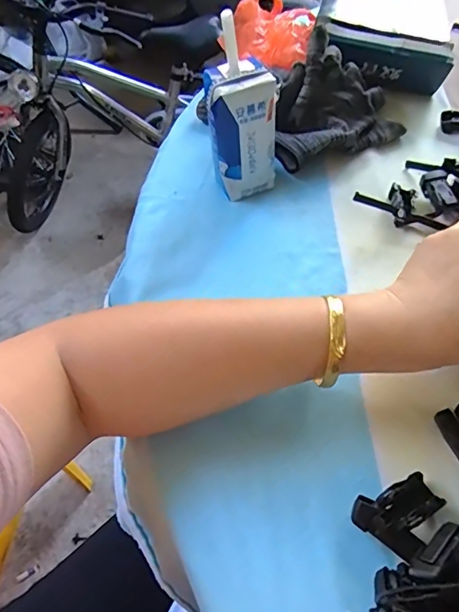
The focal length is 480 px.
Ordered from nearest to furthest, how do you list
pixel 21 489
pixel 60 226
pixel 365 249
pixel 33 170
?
pixel 21 489 < pixel 365 249 < pixel 33 170 < pixel 60 226

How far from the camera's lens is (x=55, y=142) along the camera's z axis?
1503 mm

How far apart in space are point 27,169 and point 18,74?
0.983 ft

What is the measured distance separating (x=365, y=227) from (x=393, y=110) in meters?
0.183

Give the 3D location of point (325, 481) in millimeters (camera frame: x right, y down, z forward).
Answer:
(56, 102, 278)

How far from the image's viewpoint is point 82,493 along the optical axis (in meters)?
1.080

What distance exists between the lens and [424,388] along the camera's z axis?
0.306 m

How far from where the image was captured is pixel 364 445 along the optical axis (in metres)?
0.289

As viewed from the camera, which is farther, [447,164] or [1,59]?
[1,59]

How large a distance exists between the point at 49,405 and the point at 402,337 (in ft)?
0.639

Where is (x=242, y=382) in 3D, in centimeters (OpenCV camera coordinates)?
(0.8, 4.3, 27.2)

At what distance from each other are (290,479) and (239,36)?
511 mm

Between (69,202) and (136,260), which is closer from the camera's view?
(136,260)

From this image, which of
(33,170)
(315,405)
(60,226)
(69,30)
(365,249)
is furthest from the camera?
(69,30)

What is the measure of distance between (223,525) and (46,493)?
0.964 metres

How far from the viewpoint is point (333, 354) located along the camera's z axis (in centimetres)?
26.2

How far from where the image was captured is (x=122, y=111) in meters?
1.537

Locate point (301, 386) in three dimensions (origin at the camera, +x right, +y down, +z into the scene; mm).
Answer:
(47, 53, 312)

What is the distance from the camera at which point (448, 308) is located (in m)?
0.257

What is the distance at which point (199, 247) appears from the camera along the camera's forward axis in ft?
1.292

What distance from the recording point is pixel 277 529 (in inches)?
10.35

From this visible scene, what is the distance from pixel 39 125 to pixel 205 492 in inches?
56.68

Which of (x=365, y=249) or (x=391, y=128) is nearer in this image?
(x=365, y=249)
